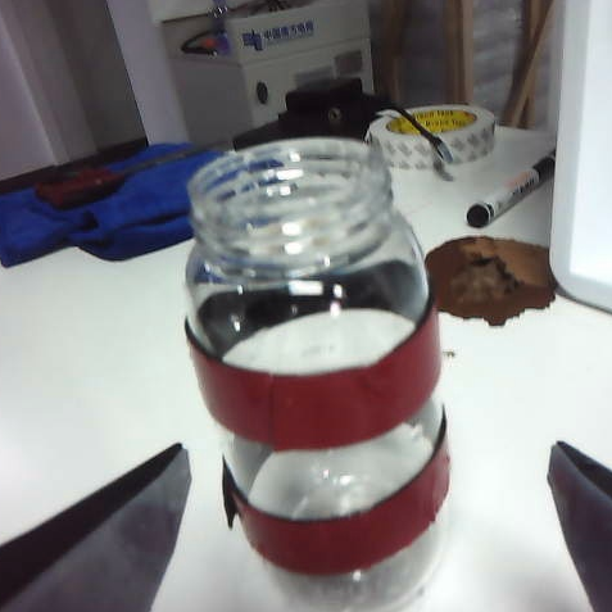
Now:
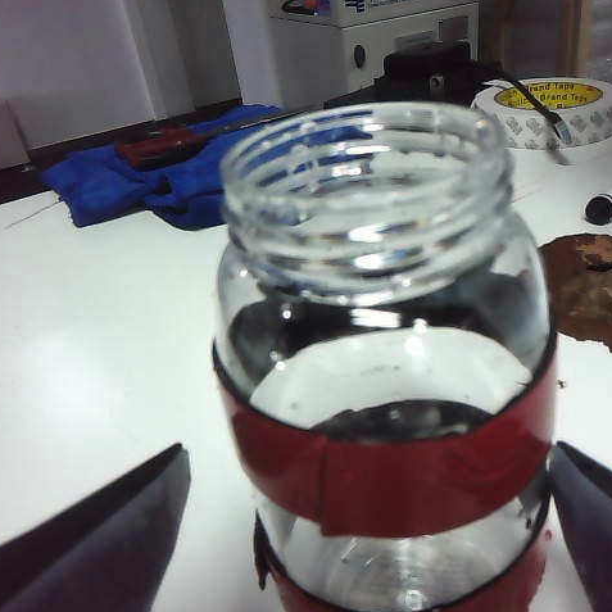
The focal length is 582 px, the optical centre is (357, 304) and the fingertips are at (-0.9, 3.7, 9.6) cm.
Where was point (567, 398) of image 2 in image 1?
[457, 364]
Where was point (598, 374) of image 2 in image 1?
[480, 344]
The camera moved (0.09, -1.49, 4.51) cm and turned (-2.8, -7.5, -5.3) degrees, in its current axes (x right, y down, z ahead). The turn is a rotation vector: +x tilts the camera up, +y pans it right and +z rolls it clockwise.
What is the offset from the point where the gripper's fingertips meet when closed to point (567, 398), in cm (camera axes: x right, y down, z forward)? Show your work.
In image 1: (457, 364)
Lens distortion: small
Corrected for the turn = (457, 364) rotated by (2.8, 7.5, 5.3) degrees = (532, 350)
Parallax in y = 350 - 398 = -48 px
Pixels from centre = 350 - 304 = 46 px
Depth = (focal length * move down - pixels from centre * move ahead) / parallax = (582 * (-1.49) - 46 * 4.51) / (-48) = (-867.18 - 207.46) / (-48) = -1074.64 / (-48) = 22.4 cm
Right of the camera = (x - centre x) * depth / focal length = (567 - 357) * 22.4 / 582 = 8.1 cm
Down from the camera = (y - centre y) * depth / focal length = (398 - 304) * 22.4 / 582 = 3.6 cm
From the fingertips = (right, down, depth) - fingertips = (8.1, 3.6, 22.4) - (-0.9, 3.7, 9.6) = (9.0, -0.1, 12.8) cm
Between the fingers? no
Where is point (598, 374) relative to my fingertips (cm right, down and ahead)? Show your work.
In image 1: (480, 344)
Lens distortion: small
Corrected for the turn = (480, 344) rotated by (2.8, 7.5, 5.3) degrees = (559, 332)
Parallax in y = 332 - 374 = -42 px
Pixels from centre = 332 - 304 = 28 px
Depth = (focal length * move down - pixels from centre * move ahead) / parallax = (582 * (-1.49) - 28 * 4.51) / (-42) = (-867.18 - 126.28) / (-42) = -993.46 / (-42) = 23.7 cm
Right of the camera = (x - centre x) * depth / focal length = (598 - 357) * 23.7 / 582 = 9.8 cm
Down from the camera = (y - centre y) * depth / focal length = (374 - 304) * 23.7 / 582 = 2.9 cm
From the fingertips = (right, down, depth) - fingertips = (9.8, 2.9, 23.7) - (-0.9, 3.7, 9.6) = (10.7, -0.8, 14.1) cm
Between the fingers? no
